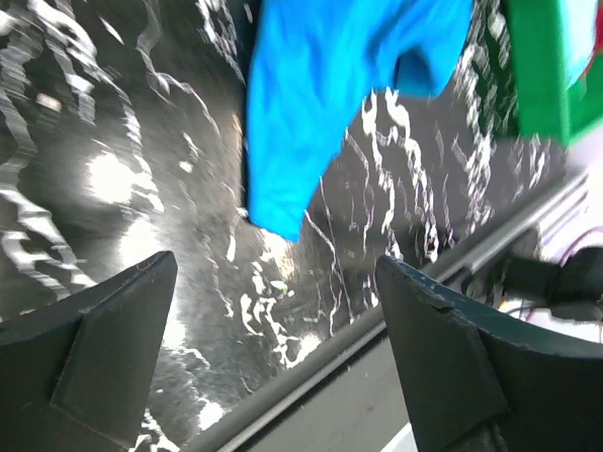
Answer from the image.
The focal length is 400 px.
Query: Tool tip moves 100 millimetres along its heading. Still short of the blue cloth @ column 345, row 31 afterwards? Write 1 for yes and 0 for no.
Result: 1
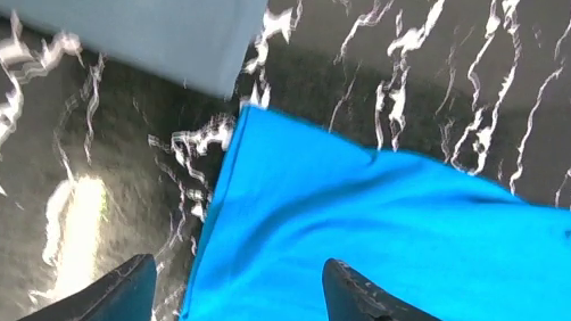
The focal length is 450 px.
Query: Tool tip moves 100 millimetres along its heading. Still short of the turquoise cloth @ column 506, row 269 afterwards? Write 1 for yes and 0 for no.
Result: 0
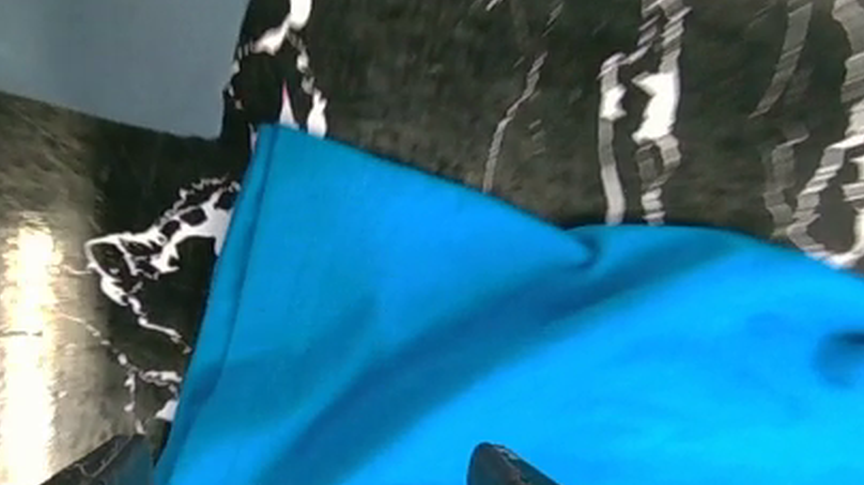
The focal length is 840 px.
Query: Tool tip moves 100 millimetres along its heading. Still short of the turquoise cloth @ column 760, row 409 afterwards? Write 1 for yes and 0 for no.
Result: 0
